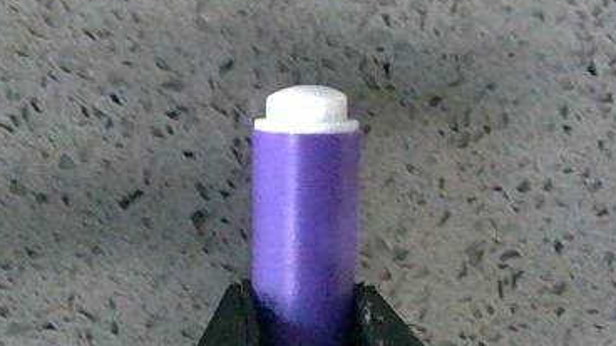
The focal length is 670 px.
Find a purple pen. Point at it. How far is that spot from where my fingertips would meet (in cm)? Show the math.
Where the fingertips would meet: pixel (292, 312), depth ≈ 10.2 cm
Purple pen: pixel (307, 144), depth ≈ 8.8 cm
Ahead = object depth - fingertip depth = 8.8 - 10.2 = -1.4 cm
Right of the fingertips ≈ 0.1 cm
Down from the fingertips ≈ -2.5 cm
Distance = √(ahead² + right² + down²) = √((-1.4)² + 0.1² + (-2.5)²) = 2.9 cm
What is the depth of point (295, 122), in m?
0.088
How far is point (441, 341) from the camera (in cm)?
11.4
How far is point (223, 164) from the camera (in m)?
0.106
